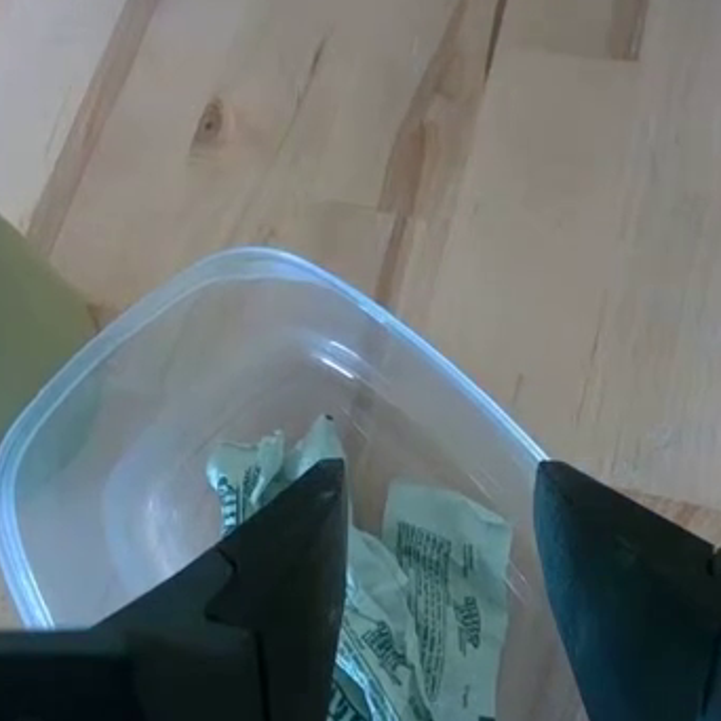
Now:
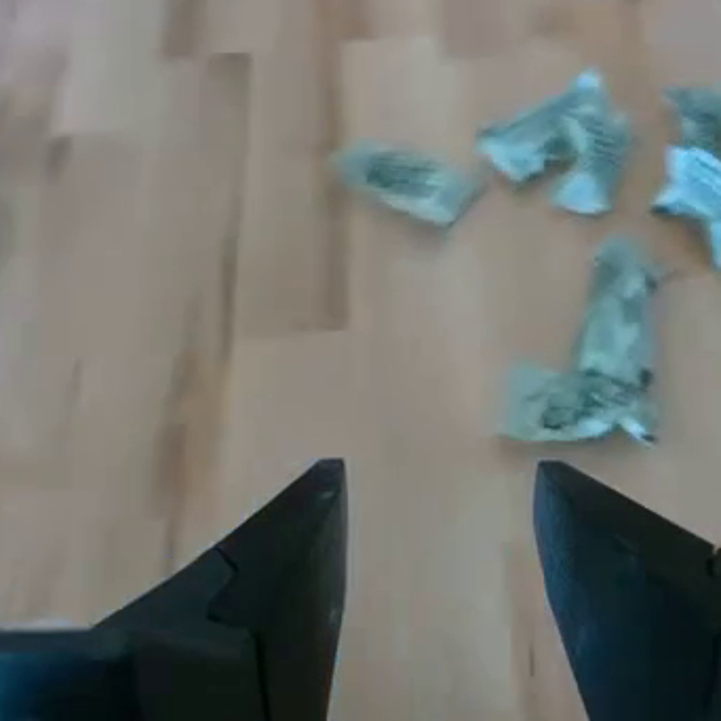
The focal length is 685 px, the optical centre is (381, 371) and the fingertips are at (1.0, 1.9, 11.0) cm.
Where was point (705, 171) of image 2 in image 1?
out of view
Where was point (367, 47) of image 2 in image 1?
out of view
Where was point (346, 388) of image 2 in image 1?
[621, 129]
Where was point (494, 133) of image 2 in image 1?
out of view
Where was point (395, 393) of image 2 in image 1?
[678, 145]
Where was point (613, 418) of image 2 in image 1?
out of view
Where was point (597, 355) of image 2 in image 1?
out of view
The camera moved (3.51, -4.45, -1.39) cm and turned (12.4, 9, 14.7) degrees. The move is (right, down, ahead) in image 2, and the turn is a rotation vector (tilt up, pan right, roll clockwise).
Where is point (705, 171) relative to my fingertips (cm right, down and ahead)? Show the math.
In image 1: out of view, so can't triangulate
Estimated depth ≈ 24.4 cm
Right of the camera = (x - centre x) × depth / focal length = (705 - 381) × 24.4 / 685 = 11.5 cm
Down from the camera = (y - centre y) × depth / focal length = (171 - 371) × 24.4 / 685 = -7.1 cm
From the fingertips = (right, down, depth) - fingertips = (11.5, -7.1, 24.4) - (1.0, 1.9, 11.0) = (10.5, -9.0, 13.4) cm
Between the fingers? no
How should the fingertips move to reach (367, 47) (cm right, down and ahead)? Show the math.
In image 1: out of view, so can't triangulate
Estimated depth ≈ 31.0 cm
Right of the camera = (x - centre x) × depth / focal length = (367 - 381) × 31.0 / 685 = -0.6 cm
Down from the camera = (y - centre y) × depth / focal length = (47 - 371) × 31.0 / 685 = -14.7 cm
From the fingertips = (right, down, depth) - fingertips = (-0.6, -14.7, 31.0) - (1.0, 1.9, 11.0) = (-1.6, -16.6, 20.0) cm
Between the fingers? no
